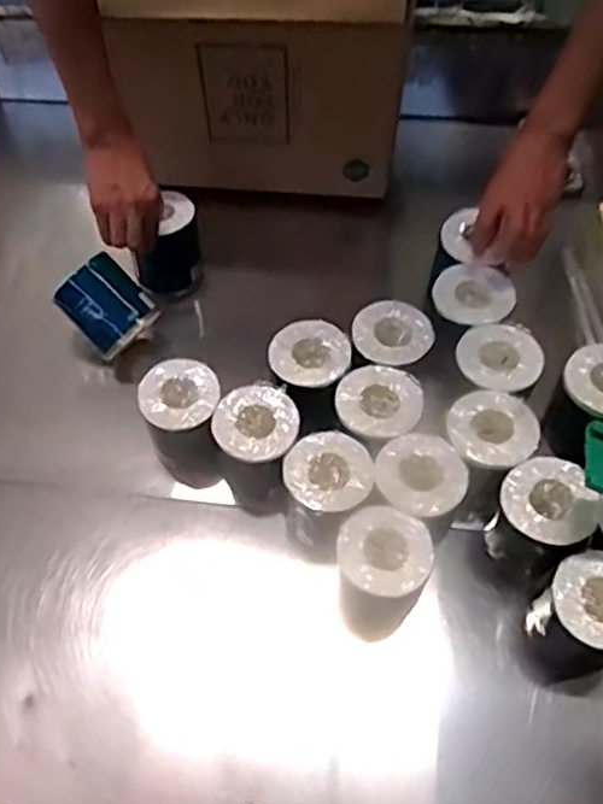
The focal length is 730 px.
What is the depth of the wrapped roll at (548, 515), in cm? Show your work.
Edges: (488, 555), (581, 468)
Real size ≈ 13.6 cm
Size in pixels = √((581 - 488)² + (555 - 468)²) = 127 px
Distance from the camera = focal length · real size / size in pixels = 730 · 13.6 / 127 = 78.2 cm
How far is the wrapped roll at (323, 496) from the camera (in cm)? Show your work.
Edges: (328, 431), (328, 561)
Real size ≈ 14.5 cm
Size in pixels = 561 - 431 = 130 px
Distance from the camera = focal length · real size / size in pixels = 730 · 14.5 / 130 = 81.4 cm
